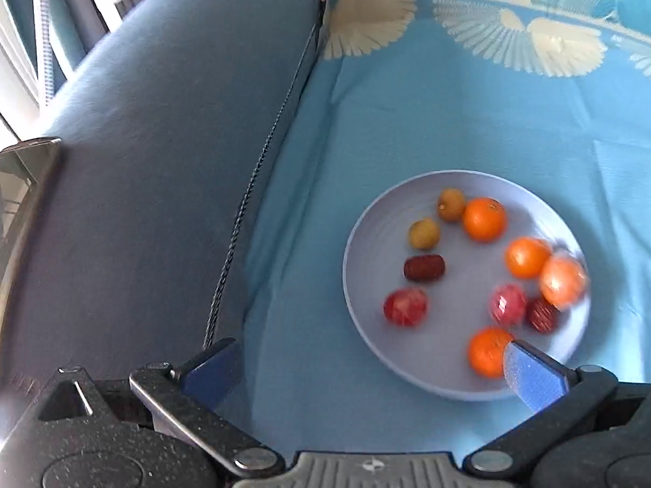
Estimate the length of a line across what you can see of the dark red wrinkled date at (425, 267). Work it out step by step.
Actual size ~ 3.2 cm
Endpoints: (404, 269), (445, 266)
Apparent size = sqrt((445 - 404)**2 + (269 - 266)**2) = 41 px
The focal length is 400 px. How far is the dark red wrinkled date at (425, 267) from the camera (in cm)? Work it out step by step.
Depth = focal length * actual size / apparent size = 400 * 3.2 / 41 = 31.2 cm
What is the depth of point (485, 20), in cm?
50.5
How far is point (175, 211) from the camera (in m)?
0.233
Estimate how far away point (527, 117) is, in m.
0.413
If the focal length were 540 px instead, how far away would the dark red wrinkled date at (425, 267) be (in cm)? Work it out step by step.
Depth = focal length * actual size / apparent size = 540 * 3.2 / 41 = 42.1 cm
